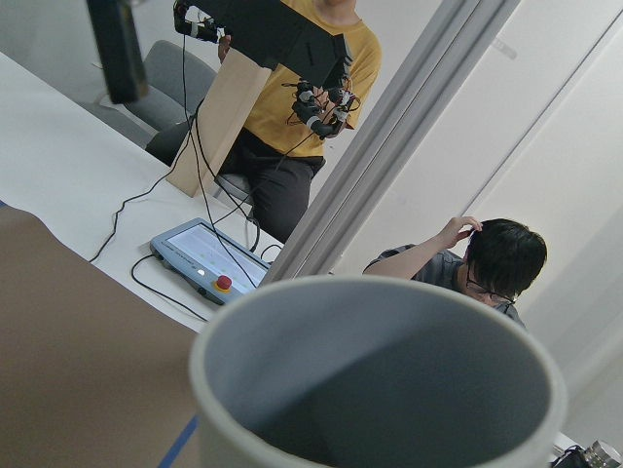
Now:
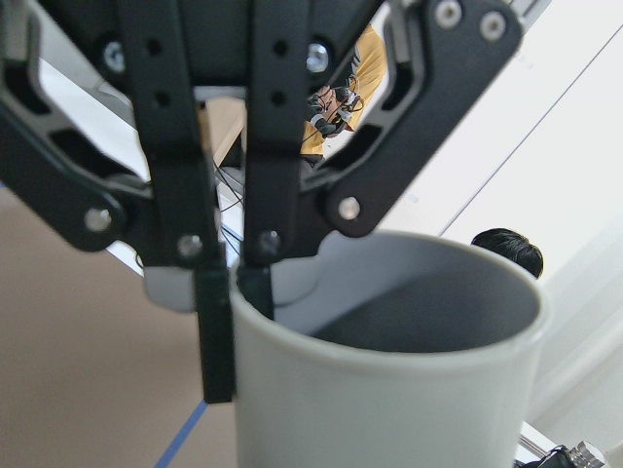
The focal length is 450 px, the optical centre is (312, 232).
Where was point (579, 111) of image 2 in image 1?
[584, 99]
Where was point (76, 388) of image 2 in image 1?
[61, 410]
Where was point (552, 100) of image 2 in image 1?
[555, 89]
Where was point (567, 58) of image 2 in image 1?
[568, 46]
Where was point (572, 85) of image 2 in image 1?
[576, 72]
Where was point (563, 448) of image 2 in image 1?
[577, 448]
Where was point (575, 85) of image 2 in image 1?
[579, 72]
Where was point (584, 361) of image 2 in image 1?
[602, 353]
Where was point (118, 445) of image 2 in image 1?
[104, 466]
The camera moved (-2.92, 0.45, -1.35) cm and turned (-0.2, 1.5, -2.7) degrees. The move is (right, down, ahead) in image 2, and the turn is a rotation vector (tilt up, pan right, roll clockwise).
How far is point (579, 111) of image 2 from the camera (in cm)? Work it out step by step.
Match in image 1: (584, 99)
Lens distortion: small
With the camera's turn undone = (584, 99) rotated by (0.2, -1.5, 2.7) degrees = (574, 112)
Disparity in x = 574 - 579 = -5 px, too small to triangulate
Depth by eye ≈ 218.5 cm
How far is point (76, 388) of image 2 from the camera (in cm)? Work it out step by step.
Match in image 1: (61, 410)
Lens distortion: small
With the camera's turn undone = (61, 410) rotated by (0.2, -1.5, 2.7) degrees = (37, 398)
Disparity in x = 37 - 76 = -39 px
Pixels from centre = 37 - 312 = -275 px
Depth = (focal length * move right - pixels from centre * move ahead) / disparity = (450 * (-2.92) - (-275) * (-1.35)) / (-39) = (-1314 - 371.25) / (-39) = -1685.25 / (-39) = 43.2 cm
